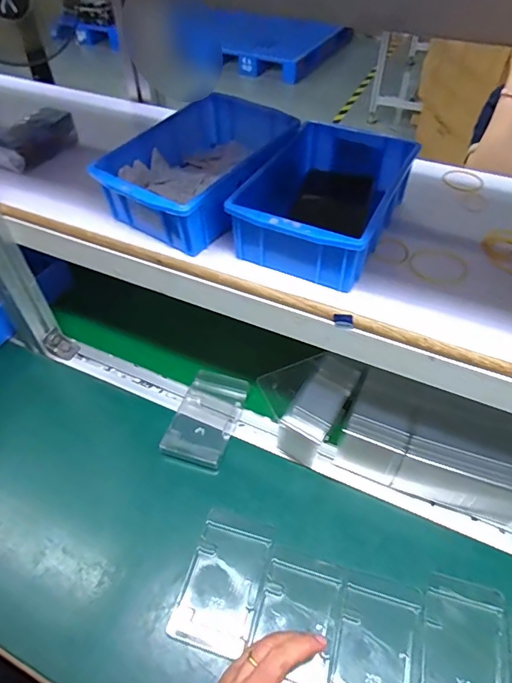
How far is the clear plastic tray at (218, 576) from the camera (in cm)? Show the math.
Opposite edges: (244, 520), (195, 647)
Actual span ~ 14.2 cm
Span in pixels = sqrt((244 - 195)**2 + (647 - 520)**2) = 136 px
Focal length ~ 450 px
Distance from the camera = focal length * actual span / span in pixels = 450 * 14.2 / 136 = 47.0 cm
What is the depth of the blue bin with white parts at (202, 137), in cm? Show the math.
Opposite edges: (121, 222), (295, 118)
Actual span ~ 22.2 cm
Span in pixels = sqrt((295 - 121)**2 + (222 - 118)**2) = 203 px
Distance from the camera = focal length * actual span / span in pixels = 450 * 22.2 / 203 = 49.2 cm
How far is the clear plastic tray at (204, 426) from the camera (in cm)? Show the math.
Opposite edges: (224, 374), (185, 462)
Actual span ~ 12.6 cm
Span in pixels = sqrt((224 - 185)**2 + (462 - 374)**2) = 96 px
Distance from the camera = focal length * actual span / span in pixels = 450 * 12.6 / 96 = 59.1 cm
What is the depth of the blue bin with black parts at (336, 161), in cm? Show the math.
Opposite edges: (227, 198), (375, 247)
Actual span ~ 16.0 cm
Span in pixels = sqrt((375 - 227)**2 + (247 - 198)**2) = 156 px
Distance from the camera = focal length * actual span / span in pixels = 450 * 16.0 / 156 = 46.2 cm
